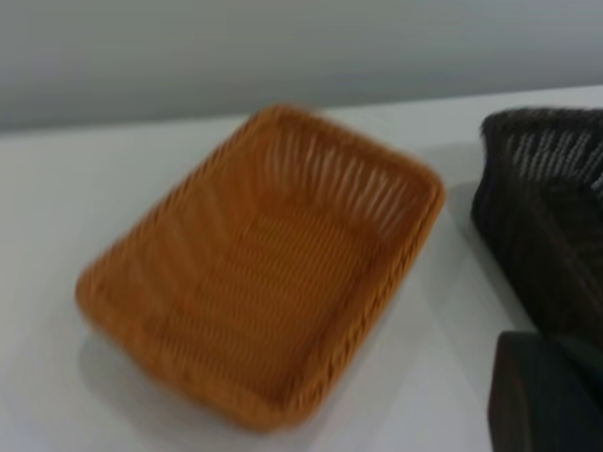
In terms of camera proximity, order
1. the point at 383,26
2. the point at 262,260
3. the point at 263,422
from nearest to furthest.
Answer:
the point at 263,422
the point at 262,260
the point at 383,26

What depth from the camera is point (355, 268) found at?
1.998ft

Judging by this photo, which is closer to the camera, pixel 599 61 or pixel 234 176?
pixel 234 176

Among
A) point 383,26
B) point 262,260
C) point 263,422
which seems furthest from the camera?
point 383,26

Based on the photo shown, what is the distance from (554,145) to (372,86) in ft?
0.943

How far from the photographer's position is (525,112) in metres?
0.663

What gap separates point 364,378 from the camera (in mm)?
544

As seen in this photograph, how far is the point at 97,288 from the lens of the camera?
50.4 centimetres

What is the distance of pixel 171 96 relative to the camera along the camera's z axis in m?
0.827

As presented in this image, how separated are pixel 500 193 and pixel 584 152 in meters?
0.161

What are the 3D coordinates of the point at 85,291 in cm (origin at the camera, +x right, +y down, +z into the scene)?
(-16.7, 5.1, 49.6)

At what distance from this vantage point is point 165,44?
77.1cm

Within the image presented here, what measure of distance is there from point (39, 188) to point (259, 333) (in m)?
0.275

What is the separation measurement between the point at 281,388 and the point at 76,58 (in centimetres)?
47.2

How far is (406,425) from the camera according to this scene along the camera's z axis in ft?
1.702

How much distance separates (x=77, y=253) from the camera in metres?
0.601

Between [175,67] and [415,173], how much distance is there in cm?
35.8

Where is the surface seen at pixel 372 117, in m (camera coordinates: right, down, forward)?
(0.084, -0.128, 0.758)

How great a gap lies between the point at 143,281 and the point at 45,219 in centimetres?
14.8

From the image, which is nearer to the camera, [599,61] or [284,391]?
[284,391]

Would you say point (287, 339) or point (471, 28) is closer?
point (287, 339)

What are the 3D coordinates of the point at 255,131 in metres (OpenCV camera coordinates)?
(-0.045, -0.093, 0.629)

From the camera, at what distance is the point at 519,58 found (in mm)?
927
